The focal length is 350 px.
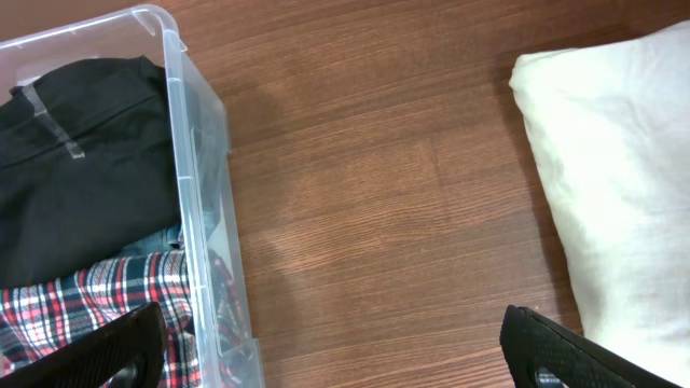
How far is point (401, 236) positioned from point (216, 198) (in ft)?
0.621

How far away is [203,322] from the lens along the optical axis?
231 mm

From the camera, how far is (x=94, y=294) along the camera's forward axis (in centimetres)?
31.6

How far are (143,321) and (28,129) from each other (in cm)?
33.4

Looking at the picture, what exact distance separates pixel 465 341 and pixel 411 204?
5.69 inches

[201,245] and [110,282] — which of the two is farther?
[110,282]

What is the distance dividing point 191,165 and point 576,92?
354 millimetres

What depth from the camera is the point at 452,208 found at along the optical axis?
1.196ft

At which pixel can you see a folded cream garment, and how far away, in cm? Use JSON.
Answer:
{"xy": [625, 183], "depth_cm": 31.5}

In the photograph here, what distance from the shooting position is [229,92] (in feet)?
1.374

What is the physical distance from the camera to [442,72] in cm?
39.2

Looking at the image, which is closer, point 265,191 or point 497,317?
point 497,317

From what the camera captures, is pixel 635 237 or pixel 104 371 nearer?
pixel 104 371

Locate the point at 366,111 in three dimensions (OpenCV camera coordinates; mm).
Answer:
(27, -92, 394)

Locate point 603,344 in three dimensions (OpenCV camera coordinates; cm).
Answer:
(22.7, 13.2, 30.1)

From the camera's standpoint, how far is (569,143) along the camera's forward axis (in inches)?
12.87

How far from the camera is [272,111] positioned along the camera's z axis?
408mm

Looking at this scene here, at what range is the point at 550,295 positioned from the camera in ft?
1.112
